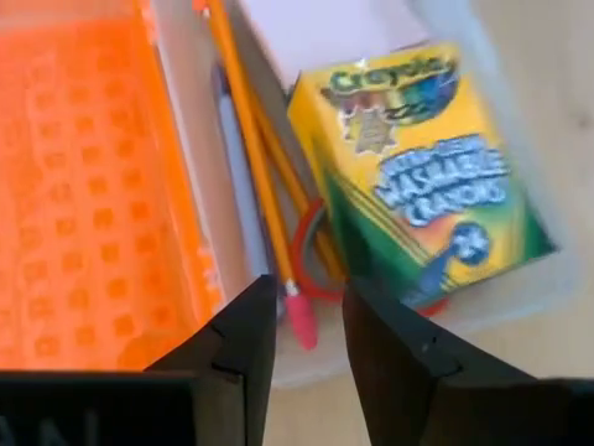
State the lateral offset of the green-and-yellow crayon box @ <420, 174> with respect to the gripper tips. (in millimeters) Reply in plain English.
Laterally, the green-and-yellow crayon box @ <420, 174> lies away from the gripper tips by 41 millimeters to the right.

Tell me the along-axis distance from the gripper's tips to the red scissor handle @ <308, 248>. (in millimeters) Reply in plain English.
Counting only the direction the gripper points, the red scissor handle @ <308, 248> is ahead of the jaw tips by 60 millimeters.

Advance the TCP 70 millimeters along its approach direction: would it remain short of the green-and-yellow crayon box @ <420, 174>? Reply YES or NO.
NO

The green-and-yellow crayon box @ <420, 174>: how far above or below the gripper axis, as the wrist camera sees it? (in millimeters) Reply in plain English.
For the arm to point straight at the green-and-yellow crayon box @ <420, 174>, its up/down shift in the gripper's own frame is 25 millimeters up.

